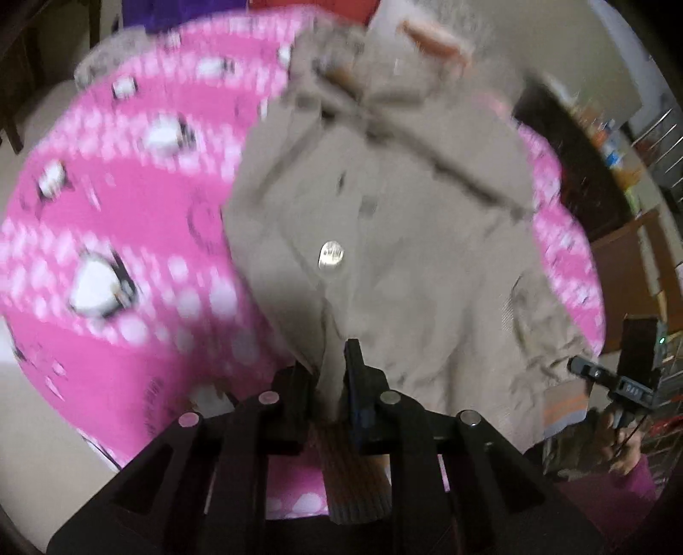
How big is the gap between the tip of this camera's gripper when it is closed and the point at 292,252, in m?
0.058

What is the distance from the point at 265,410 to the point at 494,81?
1.285 m

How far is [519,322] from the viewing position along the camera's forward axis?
0.697ft

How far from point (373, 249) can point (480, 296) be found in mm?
113

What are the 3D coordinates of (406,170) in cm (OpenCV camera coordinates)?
(7.1, -10.1, 22.1)

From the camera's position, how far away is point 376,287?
0.588ft

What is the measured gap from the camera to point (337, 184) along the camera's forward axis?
184 millimetres

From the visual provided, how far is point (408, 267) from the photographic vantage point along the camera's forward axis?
0.191 meters

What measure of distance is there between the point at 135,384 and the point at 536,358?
34.6cm

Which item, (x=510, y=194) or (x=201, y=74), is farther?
(x=510, y=194)

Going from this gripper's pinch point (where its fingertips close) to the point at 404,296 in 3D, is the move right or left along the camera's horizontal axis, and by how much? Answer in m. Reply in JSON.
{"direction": "right", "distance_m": 0.054}

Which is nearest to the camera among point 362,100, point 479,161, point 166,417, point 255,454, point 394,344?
point 255,454

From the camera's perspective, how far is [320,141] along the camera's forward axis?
0.193 m

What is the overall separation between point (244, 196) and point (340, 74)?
0.588 feet

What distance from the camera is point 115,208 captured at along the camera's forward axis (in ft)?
0.430

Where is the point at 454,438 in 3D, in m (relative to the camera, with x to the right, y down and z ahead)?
(0.037, 0.047, 0.061)

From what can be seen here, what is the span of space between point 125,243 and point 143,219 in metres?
0.021

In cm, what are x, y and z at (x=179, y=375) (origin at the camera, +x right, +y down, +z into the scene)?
(-8.7, 5.6, 12.8)

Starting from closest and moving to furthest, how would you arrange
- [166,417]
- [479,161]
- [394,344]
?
[166,417] → [394,344] → [479,161]

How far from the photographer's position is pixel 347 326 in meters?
0.166

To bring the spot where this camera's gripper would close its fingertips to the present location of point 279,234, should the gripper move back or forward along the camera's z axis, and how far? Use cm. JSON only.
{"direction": "forward", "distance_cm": 2.4}

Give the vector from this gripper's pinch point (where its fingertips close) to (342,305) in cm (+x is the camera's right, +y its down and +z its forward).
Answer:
(0.8, -1.9, 3.4)

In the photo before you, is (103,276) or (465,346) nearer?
(103,276)

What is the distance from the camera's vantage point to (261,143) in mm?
171

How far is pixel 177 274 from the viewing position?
0.144m

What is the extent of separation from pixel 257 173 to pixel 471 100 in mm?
369

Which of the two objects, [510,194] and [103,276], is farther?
[510,194]
